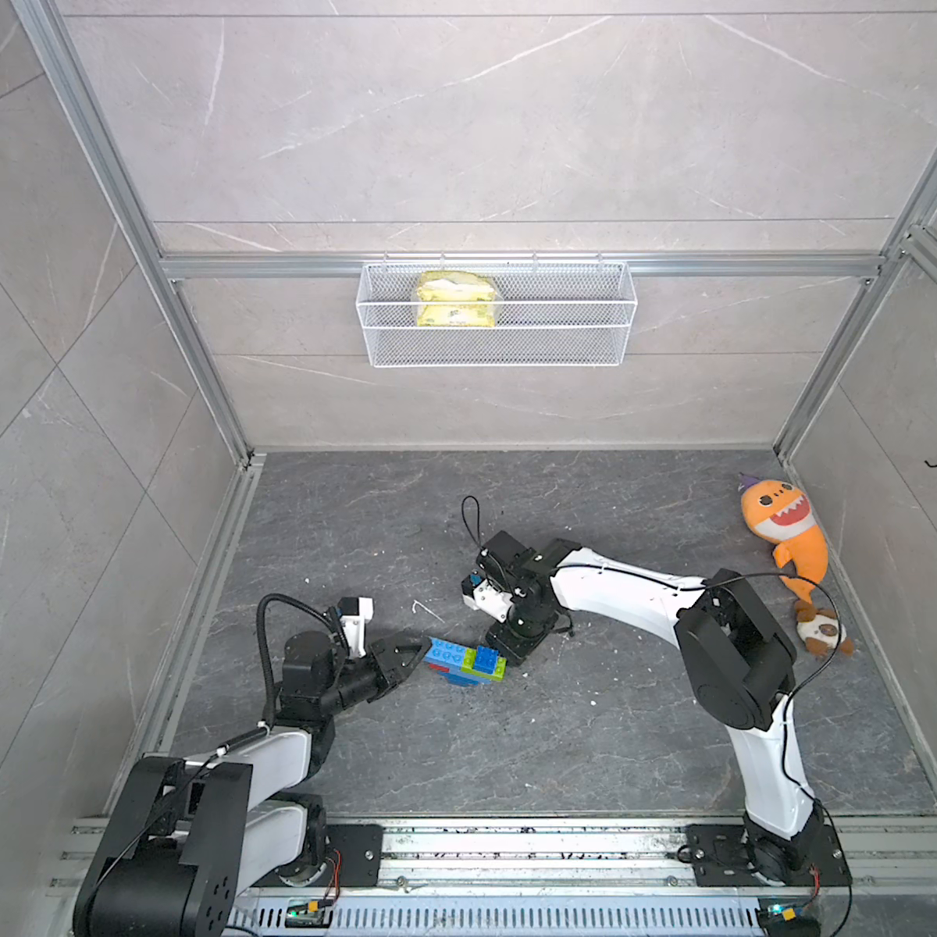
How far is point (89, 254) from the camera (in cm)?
82.8
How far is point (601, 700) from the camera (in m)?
0.89
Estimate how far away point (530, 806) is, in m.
0.80
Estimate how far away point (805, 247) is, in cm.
93.4
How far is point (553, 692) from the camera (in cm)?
89.5
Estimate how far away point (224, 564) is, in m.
1.07
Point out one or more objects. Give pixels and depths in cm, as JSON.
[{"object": "metal base rail", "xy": [639, 876], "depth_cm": 74.1}, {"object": "aluminium frame rail", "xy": [166, 258], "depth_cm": 93.0}, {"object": "yellow packet in basket", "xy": [433, 286], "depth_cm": 88.0}, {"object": "white wire mesh basket", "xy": [409, 315], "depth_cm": 90.7}, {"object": "orange shark plush toy", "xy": [781, 514], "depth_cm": 101.9}]
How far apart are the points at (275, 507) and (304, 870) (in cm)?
65.8
